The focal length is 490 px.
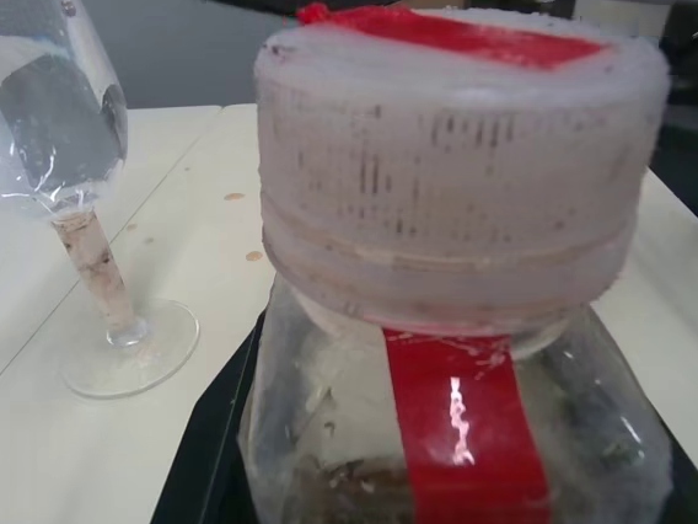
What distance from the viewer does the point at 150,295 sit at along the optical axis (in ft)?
0.96

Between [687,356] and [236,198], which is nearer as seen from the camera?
[687,356]

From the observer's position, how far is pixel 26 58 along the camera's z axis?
0.16 m

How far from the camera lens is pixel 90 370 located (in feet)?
0.81

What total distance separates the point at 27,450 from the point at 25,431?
0.01 meters

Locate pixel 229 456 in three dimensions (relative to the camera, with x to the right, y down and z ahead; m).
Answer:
(-0.015, 0.025, 0.063)

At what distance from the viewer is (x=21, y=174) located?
0.582 feet

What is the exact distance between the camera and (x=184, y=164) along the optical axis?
0.45 metres

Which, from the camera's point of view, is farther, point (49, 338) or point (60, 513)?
point (49, 338)

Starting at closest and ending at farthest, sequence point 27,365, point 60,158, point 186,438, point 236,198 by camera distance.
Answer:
point 186,438, point 60,158, point 27,365, point 236,198

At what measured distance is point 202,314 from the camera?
0.906ft

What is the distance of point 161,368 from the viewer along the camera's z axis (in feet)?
0.81

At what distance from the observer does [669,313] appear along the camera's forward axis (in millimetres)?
251

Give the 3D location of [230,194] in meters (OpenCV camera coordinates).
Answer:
(-0.095, -0.054, 0.395)

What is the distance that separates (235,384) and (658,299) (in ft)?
0.87

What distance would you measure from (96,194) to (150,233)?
6.68 inches

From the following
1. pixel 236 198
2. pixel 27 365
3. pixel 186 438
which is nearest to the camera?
pixel 186 438

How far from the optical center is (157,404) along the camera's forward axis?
0.752 ft

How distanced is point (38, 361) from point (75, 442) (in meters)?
0.07

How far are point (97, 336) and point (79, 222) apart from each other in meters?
0.10

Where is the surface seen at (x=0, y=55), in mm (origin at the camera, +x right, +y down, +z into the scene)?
(-115, -68, 161)

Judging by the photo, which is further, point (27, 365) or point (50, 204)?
point (27, 365)

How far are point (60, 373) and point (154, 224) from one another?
0.469ft
